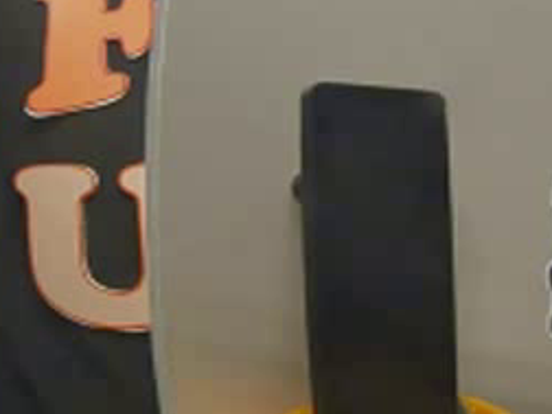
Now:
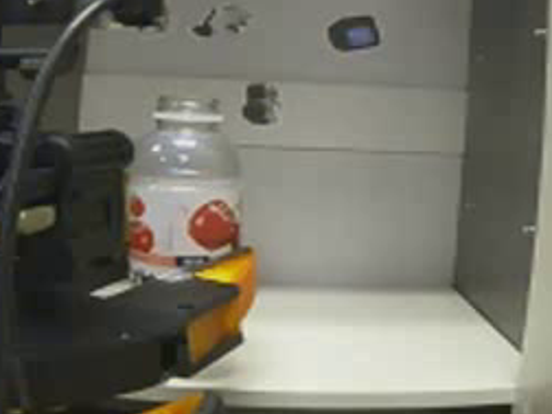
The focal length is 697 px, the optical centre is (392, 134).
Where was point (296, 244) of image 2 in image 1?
hidden
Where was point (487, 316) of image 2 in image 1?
out of view
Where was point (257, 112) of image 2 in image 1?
hidden
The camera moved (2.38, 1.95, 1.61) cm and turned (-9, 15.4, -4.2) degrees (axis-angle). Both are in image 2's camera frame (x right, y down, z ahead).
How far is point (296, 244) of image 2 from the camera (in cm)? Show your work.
Match in image 1: hidden, so can't triangulate
Depth by eye ≈ 64.3 cm
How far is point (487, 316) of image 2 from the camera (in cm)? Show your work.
Match in image 1: out of view, so can't triangulate
Depth by eye ≈ 53.5 cm
